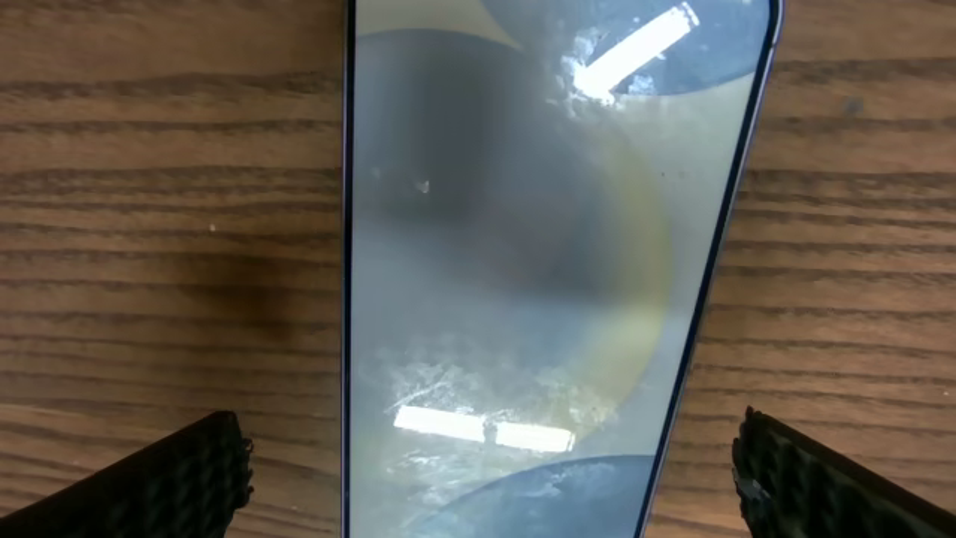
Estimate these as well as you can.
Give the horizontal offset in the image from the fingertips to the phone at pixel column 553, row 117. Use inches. Right 0.6 inches.
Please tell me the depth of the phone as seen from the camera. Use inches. Roughly 3.7 inches.
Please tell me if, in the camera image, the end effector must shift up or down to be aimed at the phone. Up.
